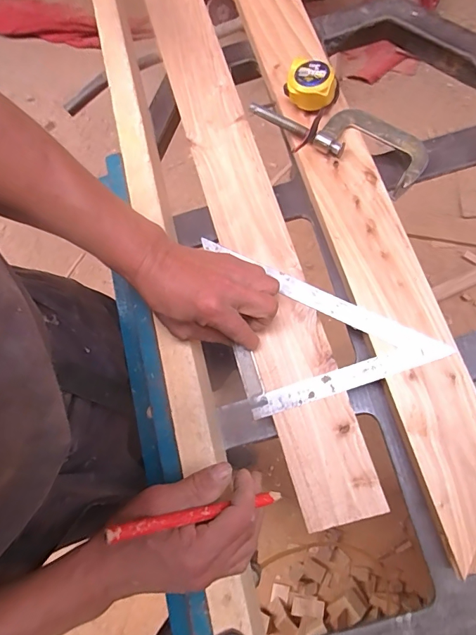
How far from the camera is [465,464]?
0.34 m

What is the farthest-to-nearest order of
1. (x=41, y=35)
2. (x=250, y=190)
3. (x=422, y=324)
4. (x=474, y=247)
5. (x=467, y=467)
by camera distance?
(x=41, y=35), (x=474, y=247), (x=250, y=190), (x=422, y=324), (x=467, y=467)

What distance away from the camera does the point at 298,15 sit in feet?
1.78

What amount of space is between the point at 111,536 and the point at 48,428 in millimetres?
88

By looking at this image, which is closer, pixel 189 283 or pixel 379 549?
pixel 189 283

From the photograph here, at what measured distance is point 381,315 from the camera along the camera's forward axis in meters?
0.40

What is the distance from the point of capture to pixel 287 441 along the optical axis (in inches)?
15.22

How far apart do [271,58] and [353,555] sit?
114.1cm

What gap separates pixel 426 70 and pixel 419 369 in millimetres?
1663

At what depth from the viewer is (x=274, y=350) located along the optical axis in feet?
1.36

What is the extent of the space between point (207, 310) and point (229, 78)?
355 millimetres

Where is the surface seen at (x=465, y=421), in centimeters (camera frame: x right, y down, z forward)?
(21.9, 10.0, 35.3)

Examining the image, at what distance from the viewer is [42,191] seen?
336 mm

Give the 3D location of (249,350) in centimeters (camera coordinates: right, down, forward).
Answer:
(1.4, 3.6, 41.3)

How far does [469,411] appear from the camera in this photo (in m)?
0.35

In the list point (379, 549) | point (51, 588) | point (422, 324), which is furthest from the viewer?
point (379, 549)

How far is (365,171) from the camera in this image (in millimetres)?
449

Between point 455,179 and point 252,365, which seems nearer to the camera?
point 252,365

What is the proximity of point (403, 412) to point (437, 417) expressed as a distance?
32 millimetres

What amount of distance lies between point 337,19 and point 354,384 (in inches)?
21.06

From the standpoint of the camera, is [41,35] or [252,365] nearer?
[252,365]

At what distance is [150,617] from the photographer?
110.0cm

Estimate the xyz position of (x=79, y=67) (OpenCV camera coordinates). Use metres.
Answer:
(-0.729, -1.164, 1.952)
